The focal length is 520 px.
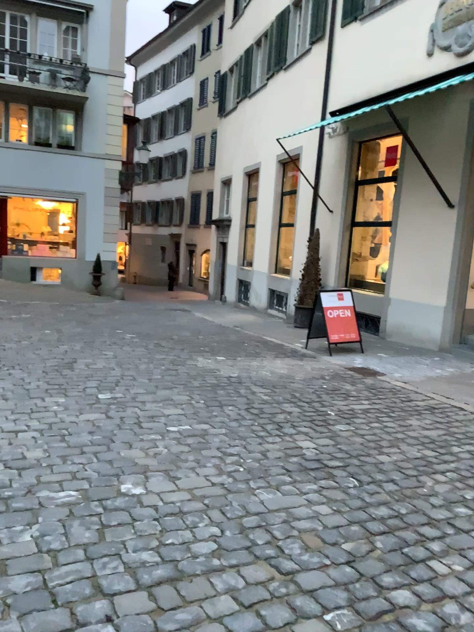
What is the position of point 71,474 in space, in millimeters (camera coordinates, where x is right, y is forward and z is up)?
(-903, 2867, -906)

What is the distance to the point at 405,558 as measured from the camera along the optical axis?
2.35 meters

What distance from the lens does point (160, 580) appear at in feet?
6.64

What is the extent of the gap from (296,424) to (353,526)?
5.23 feet

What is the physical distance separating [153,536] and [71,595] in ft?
1.65

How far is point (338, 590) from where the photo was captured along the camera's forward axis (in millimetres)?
2086

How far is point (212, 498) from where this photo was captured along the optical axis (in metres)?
2.76

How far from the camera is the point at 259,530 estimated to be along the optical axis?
2.48 metres

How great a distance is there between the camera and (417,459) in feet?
11.9

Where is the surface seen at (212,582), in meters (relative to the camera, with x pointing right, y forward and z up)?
(-0.09, 2.05, -1.07)

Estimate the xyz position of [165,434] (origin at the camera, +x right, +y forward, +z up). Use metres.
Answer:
(-0.50, 3.68, -0.88)

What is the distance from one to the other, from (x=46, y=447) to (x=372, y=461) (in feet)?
6.93

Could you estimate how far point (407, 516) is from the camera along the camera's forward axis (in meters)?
2.76

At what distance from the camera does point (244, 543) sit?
7.74 feet

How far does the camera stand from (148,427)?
3.79m
